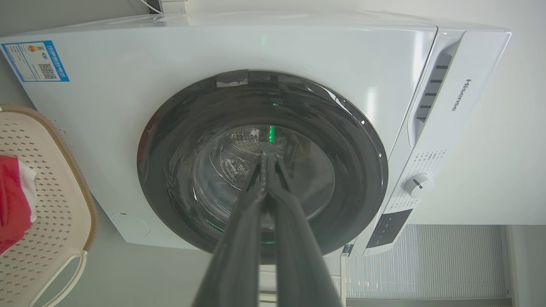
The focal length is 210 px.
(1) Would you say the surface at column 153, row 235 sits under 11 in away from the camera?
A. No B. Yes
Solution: A
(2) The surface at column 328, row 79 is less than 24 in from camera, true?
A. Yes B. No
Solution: A
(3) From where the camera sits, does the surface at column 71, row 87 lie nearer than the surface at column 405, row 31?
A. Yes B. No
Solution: B
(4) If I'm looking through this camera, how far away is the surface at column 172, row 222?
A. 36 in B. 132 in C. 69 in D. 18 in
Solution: D
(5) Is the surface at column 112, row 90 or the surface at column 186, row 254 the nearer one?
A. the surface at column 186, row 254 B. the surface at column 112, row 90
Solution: B
